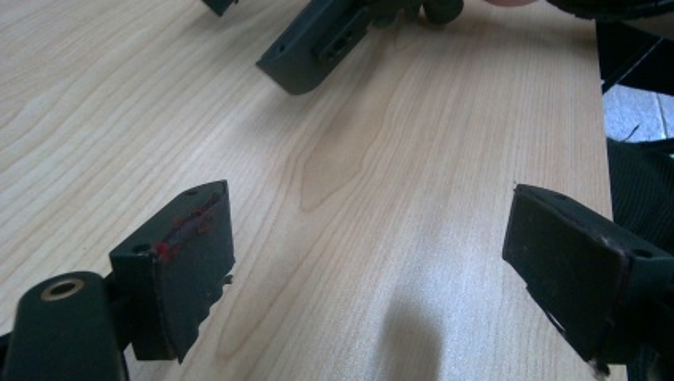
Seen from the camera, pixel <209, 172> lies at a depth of 14.2 centimetres.
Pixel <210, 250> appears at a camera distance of 8.1 centimetres.
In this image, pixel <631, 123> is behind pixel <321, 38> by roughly 105.8 centimetres.
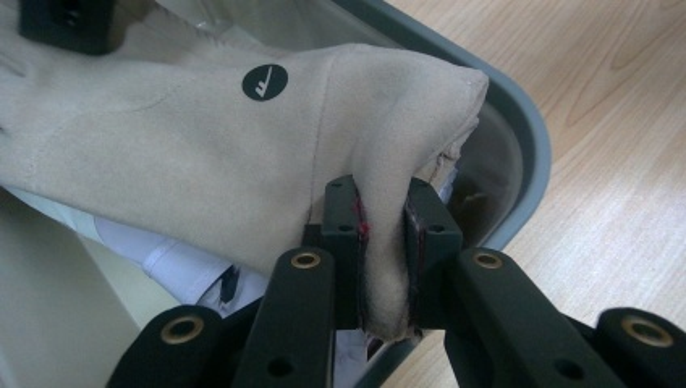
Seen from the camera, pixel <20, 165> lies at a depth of 10.1 centimetres.
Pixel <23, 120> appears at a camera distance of 10.3 centimetres.
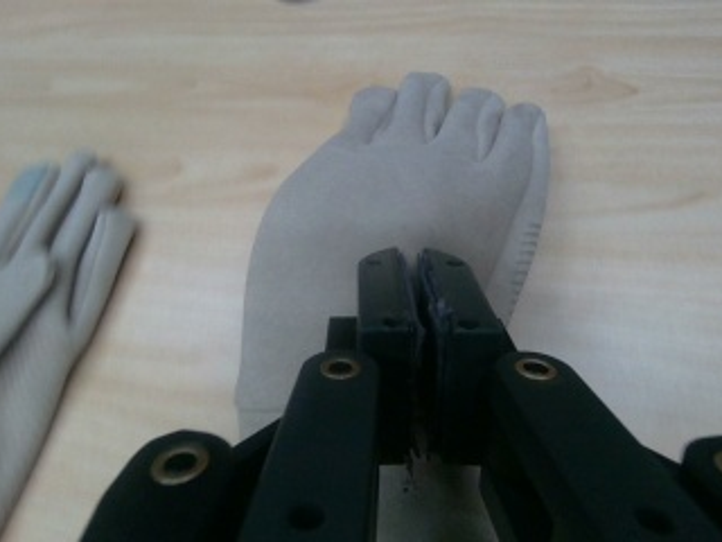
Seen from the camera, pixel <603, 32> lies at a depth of 25.3 centimetres.
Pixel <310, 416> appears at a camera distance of 6.3 centimetres.
